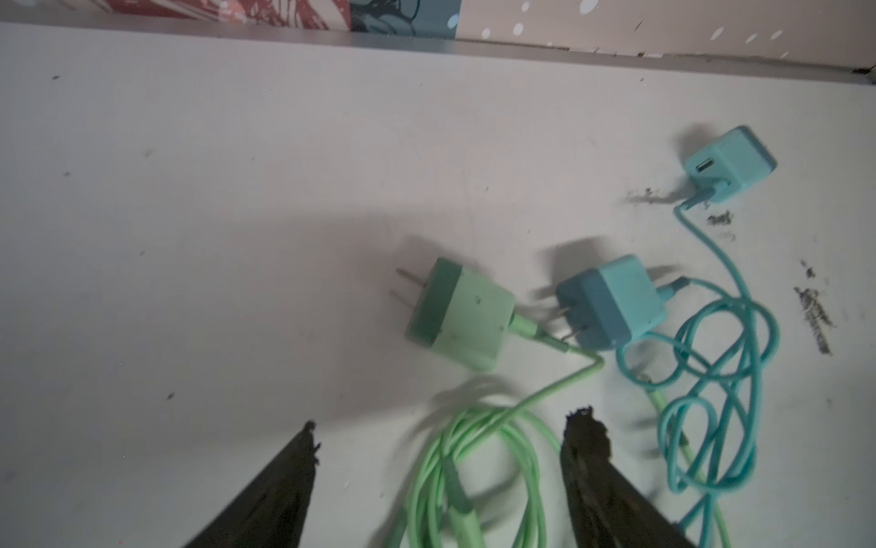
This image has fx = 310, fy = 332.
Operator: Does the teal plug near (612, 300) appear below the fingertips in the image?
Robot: no
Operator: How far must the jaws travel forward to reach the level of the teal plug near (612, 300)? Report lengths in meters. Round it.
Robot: about 0.08 m
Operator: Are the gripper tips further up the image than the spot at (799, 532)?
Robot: yes
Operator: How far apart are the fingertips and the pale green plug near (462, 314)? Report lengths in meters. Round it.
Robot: about 0.06 m
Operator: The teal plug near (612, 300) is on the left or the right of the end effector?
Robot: right
